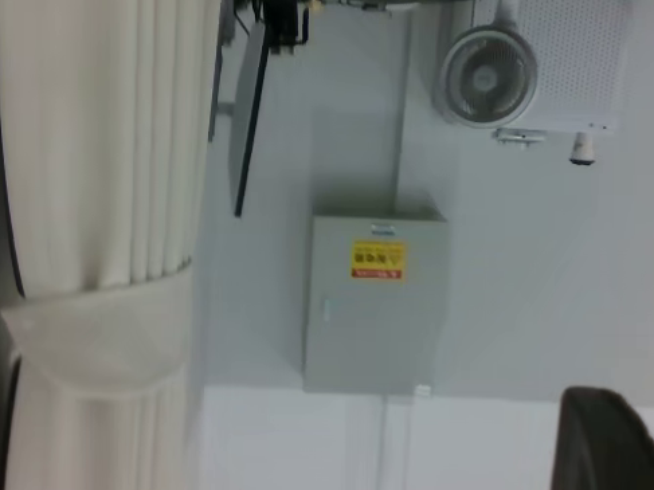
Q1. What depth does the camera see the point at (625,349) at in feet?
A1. 10.1 ft from the camera.

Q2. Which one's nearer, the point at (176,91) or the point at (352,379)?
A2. The point at (176,91), by the look of it.

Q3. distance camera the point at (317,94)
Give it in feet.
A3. Its depth is about 9.4 ft.

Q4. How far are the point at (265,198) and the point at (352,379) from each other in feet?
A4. Roughly 2.5 ft.

